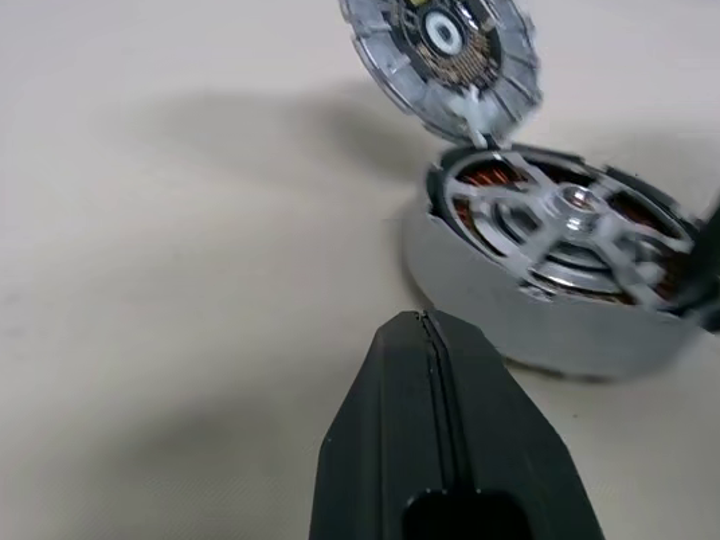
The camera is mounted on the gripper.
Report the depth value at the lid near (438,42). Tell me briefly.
I'd say 7.3 inches.
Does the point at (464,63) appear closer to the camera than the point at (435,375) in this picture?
No.
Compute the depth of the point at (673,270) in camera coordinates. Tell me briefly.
The camera is 5.8 inches from the point at (673,270).
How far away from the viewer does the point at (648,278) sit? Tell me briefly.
I'd estimate 5.7 inches.
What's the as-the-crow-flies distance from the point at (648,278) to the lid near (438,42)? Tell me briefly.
About 4.2 inches.
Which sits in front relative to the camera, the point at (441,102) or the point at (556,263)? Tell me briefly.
the point at (556,263)
